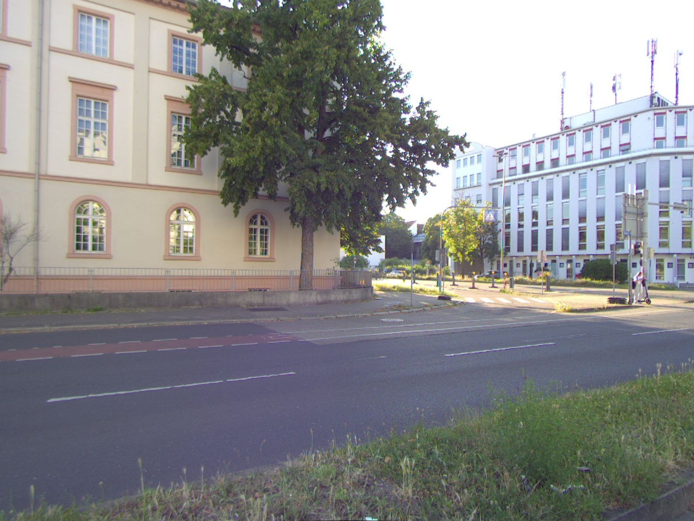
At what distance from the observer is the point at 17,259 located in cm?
1656

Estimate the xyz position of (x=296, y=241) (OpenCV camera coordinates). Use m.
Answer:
(-2.58, -0.92, 21.94)

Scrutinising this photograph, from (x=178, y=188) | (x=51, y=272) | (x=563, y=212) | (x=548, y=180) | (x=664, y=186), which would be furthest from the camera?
(x=563, y=212)

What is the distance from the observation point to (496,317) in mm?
13687

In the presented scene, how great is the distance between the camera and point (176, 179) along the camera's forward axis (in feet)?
63.5

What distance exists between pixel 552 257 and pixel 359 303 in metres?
57.1

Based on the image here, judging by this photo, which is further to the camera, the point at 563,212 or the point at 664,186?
the point at 563,212

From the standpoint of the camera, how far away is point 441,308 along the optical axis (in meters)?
17.8

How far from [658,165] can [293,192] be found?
182ft

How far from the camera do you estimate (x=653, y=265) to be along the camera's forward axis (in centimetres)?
5356

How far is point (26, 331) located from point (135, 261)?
8.53m

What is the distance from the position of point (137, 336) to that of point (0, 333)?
3.32 meters

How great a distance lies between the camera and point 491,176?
235ft

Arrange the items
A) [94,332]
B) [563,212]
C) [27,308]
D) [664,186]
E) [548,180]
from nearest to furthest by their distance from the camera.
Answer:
[94,332] < [27,308] < [664,186] < [548,180] < [563,212]

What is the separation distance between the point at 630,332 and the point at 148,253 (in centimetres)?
1775

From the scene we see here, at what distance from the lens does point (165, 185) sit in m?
19.0

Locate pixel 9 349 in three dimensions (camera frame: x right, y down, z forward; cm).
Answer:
(-617, 157, 793)

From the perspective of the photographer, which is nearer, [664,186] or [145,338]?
[145,338]

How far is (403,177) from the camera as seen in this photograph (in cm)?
1718

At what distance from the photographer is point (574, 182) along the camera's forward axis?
197 feet

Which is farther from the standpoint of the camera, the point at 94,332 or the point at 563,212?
the point at 563,212

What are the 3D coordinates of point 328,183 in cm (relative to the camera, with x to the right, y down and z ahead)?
(-70, -273, 1592)

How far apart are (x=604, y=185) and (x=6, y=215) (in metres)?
62.8
